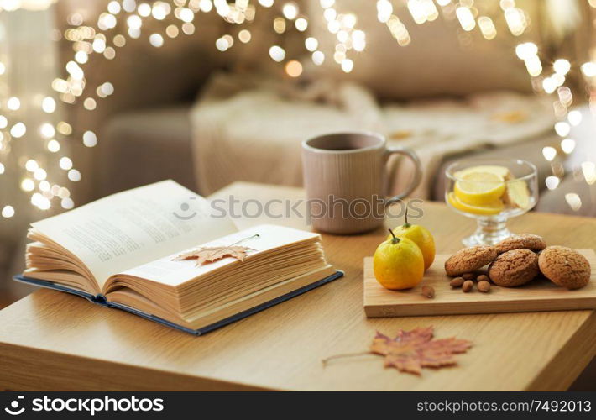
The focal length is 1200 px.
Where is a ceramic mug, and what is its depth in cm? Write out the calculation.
Pixel: (350, 181)
Edge pixels: (310, 220), (386, 145)
Apparent size = sqrt((386 - 310)^2 + (220 - 145)^2) = 107 px
Real size ≈ 11.5 cm
Depth = focal length * real size / apparent size = 1200 * 11.5 / 107 = 129.0 cm
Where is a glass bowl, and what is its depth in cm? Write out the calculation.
Pixel: (491, 194)
Edge pixels: (449, 206), (537, 179)
Apparent size = sqrt((537 - 449)^2 + (206 - 179)^2) = 92 px
Real size ≈ 9.6 cm
Depth = focal length * real size / apparent size = 1200 * 9.6 / 92 = 125.2 cm
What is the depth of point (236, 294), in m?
1.106
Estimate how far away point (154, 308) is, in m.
1.091
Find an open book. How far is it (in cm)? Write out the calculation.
Pixel: (151, 264)
Edge pixels: (28, 246), (340, 274)
Apparent size = sqrt((340 - 28)^2 + (274 - 246)^2) = 313 px
Real size ≈ 30.3 cm
Depth = focal length * real size / apparent size = 1200 * 30.3 / 313 = 116.2 cm
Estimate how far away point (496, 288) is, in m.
1.101
